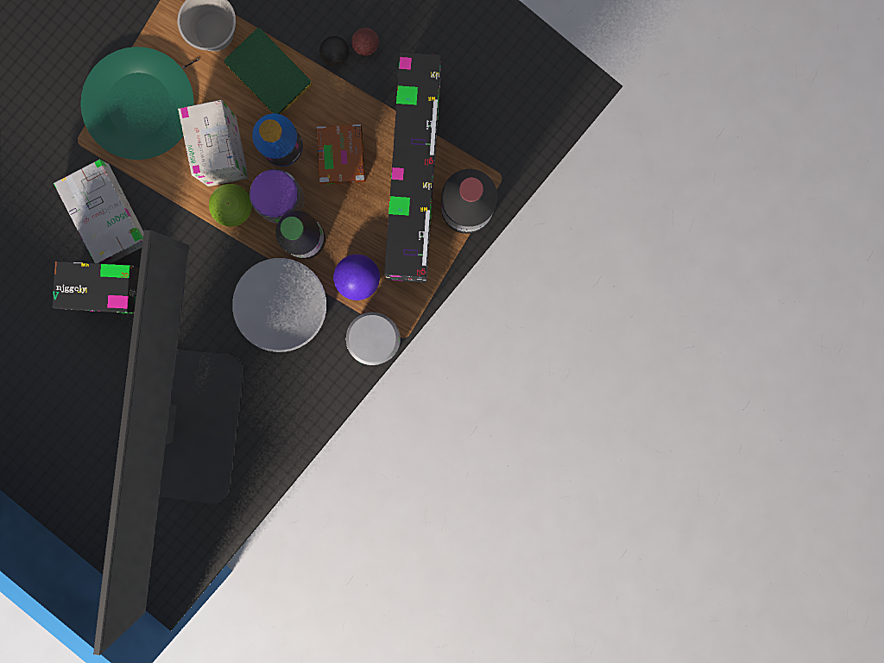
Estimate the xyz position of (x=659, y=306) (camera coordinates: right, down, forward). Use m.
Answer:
(0.407, -0.046, 3.146)

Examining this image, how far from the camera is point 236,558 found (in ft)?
10.30

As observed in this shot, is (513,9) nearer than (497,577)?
Yes

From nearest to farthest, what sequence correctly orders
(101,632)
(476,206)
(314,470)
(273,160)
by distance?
(101,632) < (476,206) < (273,160) < (314,470)

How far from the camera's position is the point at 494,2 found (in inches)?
96.70

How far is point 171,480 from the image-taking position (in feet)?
8.01

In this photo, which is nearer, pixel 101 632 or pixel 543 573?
pixel 101 632

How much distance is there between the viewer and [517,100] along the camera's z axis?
8.056 ft

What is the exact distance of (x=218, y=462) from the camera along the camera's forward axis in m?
2.44

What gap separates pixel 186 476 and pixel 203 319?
0.23m

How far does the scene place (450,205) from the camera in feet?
7.37

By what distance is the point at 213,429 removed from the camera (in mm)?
2441

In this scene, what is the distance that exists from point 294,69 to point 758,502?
50.67 inches

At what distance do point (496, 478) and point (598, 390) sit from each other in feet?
0.83

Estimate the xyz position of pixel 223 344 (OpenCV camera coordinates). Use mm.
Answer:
(-320, 18, 2451)

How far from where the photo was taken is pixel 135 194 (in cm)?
245.2

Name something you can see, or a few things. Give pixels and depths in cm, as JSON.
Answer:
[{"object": "cup", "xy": [207, 23], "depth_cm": 244.9}, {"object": "bottle", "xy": [300, 235], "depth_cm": 222.6}]

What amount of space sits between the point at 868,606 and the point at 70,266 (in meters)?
1.68
